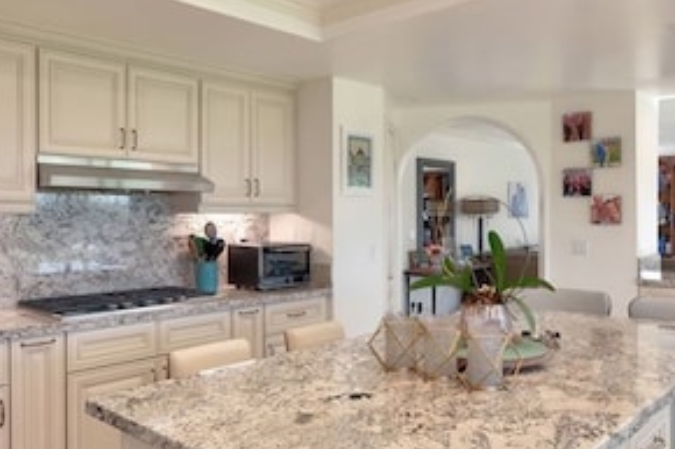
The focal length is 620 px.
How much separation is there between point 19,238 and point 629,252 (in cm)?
390

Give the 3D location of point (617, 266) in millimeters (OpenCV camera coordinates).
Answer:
(2013, 296, 4491)

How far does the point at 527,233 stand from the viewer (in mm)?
8762

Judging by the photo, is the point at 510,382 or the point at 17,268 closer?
the point at 510,382

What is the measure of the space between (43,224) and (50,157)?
44cm

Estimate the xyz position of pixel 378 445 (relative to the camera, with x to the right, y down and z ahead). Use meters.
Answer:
(0.08, 0.45, 1.27)

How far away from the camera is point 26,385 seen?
8.70ft

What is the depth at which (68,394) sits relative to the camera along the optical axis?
2.78 metres

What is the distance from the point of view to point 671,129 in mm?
7053

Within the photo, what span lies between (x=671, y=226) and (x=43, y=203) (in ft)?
29.8

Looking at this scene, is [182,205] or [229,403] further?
[182,205]

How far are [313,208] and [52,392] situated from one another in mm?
1898

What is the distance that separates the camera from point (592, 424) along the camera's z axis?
1367 millimetres

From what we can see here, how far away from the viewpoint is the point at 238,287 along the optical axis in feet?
12.4

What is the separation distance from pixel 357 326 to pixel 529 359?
2.39 m

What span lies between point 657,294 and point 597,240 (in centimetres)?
57

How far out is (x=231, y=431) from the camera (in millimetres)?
1351

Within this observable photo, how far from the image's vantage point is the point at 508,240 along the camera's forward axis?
8545 millimetres

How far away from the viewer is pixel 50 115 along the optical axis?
300cm

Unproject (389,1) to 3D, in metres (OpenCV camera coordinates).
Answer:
(0.24, -1.01, 2.80)

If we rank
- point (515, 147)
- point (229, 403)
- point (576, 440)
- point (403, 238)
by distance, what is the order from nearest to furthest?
point (576, 440)
point (229, 403)
point (403, 238)
point (515, 147)

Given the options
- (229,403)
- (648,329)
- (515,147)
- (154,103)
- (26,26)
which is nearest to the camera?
(229,403)

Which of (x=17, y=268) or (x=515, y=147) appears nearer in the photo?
(x=17, y=268)
